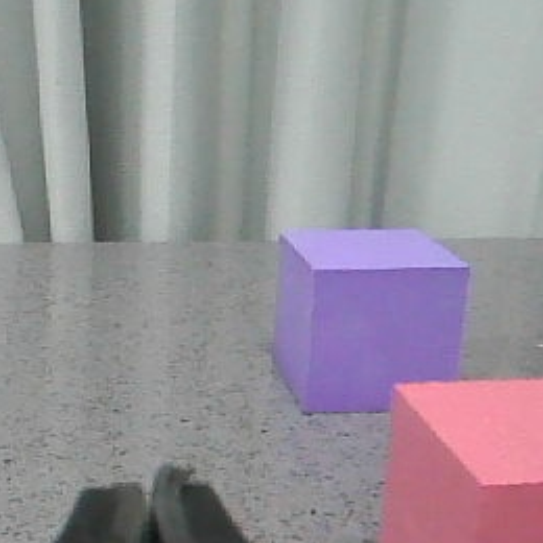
The purple cube at (x=372, y=299) narrower than 0.04 m?
Answer: no
Right or left? Which way must the purple cube at (x=372, y=299) be moved for it to appear horizontally centred in the photo?
Answer: left
